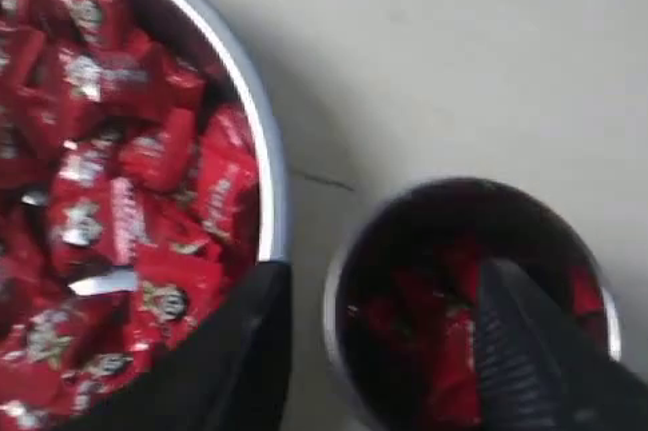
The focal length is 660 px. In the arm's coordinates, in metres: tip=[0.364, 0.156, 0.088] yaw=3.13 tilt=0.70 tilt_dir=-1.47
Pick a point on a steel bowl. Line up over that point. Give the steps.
Steel bowl: at (516, 226)
Going straight down, the gripper lands at: (405, 325)
Error right in the image ≈ 0.030 m
Error up in the image ≈ 0.024 m
Image right, in the arm's axes = (cos(yaw), sin(yaw)) = (cos(3.13), sin(3.13)) = (-1.000, 0.012)
Image up, in the arm's axes = (-sin(yaw), cos(yaw)) = (-0.012, -1.000)
Move = error right × image right + error up × image up = 0.030 × (-1.000, 0.012) + 0.024 × (-0.012, -1.000) = (-0.030, -0.024) m
Target = tip + move = (0.364, 0.156) + (-0.030, -0.024) = (0.334, 0.132) m
Distance to move = √((-0.030)² + (-0.024)²) = 0.038 m
Already lined up (within 0.02 m)? 0.038 ≥ 0.02, so no
